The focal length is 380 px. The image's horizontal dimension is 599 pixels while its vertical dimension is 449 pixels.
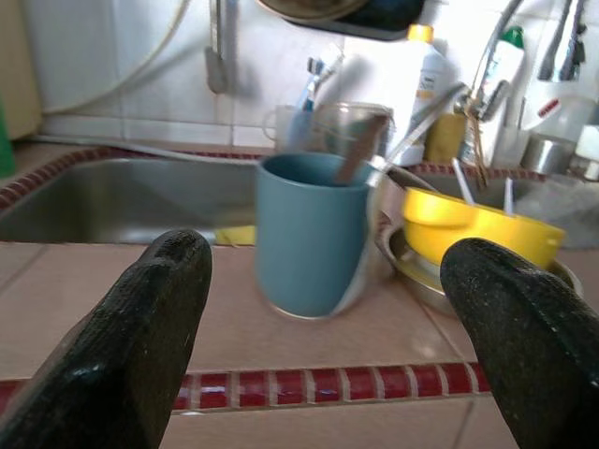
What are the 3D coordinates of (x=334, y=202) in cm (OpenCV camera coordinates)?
(1.7, -1.1, 20.6)

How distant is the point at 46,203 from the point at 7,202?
0.074 meters

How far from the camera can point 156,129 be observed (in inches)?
26.11

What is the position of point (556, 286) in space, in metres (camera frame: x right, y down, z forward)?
(0.048, 0.012, 0.071)

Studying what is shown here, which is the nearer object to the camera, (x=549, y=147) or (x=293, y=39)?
(x=293, y=39)

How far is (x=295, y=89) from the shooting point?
0.677 metres

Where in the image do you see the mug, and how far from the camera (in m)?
[309, 235], 0.214 m

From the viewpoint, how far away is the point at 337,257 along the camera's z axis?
0.222 metres

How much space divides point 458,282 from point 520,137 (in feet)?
2.481

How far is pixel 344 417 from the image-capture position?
0.649 ft

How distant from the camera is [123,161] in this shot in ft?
1.937

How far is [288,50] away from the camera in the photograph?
0.650 m

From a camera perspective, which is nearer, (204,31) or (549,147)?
(204,31)

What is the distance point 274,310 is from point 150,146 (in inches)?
19.33

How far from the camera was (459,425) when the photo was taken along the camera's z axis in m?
0.217

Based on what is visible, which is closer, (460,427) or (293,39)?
(460,427)

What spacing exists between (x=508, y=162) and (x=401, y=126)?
26.1 centimetres

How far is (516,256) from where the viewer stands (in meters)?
0.085
